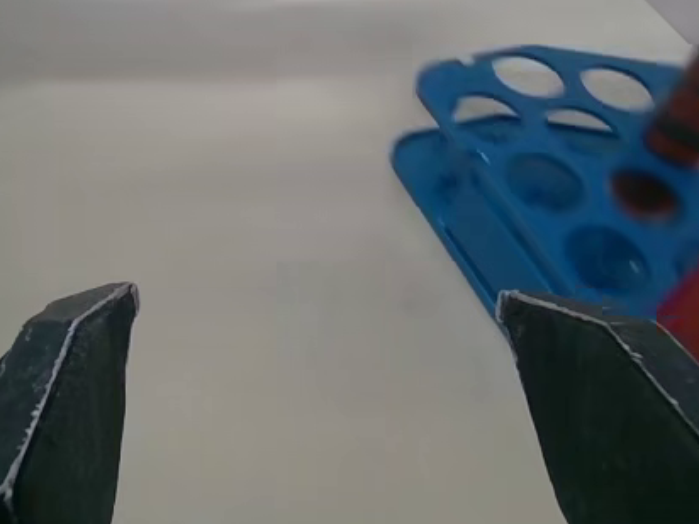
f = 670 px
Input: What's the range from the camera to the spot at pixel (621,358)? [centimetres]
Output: 7.7
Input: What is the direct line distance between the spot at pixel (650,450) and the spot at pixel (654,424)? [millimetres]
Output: 3
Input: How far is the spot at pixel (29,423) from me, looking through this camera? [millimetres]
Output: 61
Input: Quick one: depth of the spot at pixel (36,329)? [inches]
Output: 2.8
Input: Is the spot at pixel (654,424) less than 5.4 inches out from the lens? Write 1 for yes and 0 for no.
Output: 1
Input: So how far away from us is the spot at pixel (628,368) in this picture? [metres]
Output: 0.076
